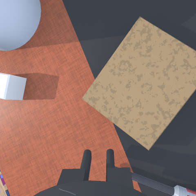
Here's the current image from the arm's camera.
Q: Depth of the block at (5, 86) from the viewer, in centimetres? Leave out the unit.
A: 16.7
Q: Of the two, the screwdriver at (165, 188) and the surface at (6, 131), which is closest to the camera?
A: screwdriver at (165, 188)
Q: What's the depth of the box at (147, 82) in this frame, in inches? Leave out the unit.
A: 5.2
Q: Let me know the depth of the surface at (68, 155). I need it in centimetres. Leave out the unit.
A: 17.5
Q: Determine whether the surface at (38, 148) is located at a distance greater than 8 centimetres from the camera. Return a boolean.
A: true
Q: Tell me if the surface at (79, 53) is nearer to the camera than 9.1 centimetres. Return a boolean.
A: false
